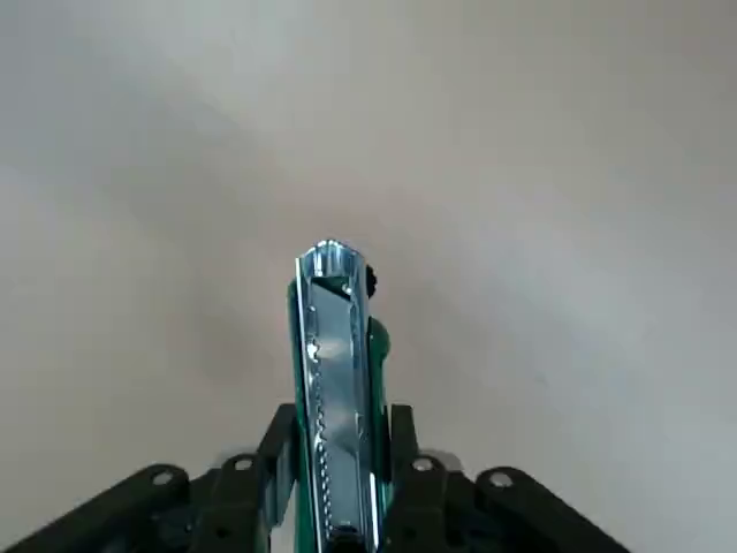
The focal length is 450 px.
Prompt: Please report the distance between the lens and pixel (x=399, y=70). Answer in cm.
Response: The depth is 25 centimeters.

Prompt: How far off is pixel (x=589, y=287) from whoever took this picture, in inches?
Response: Its depth is about 12 inches.

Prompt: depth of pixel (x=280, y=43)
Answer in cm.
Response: Roughly 24 centimeters from the viewpoint.

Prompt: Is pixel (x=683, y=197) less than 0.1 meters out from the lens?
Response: No

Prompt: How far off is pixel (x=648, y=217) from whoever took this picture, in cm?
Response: It's 28 centimeters away.

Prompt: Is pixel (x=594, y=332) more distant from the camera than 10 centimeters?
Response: Yes

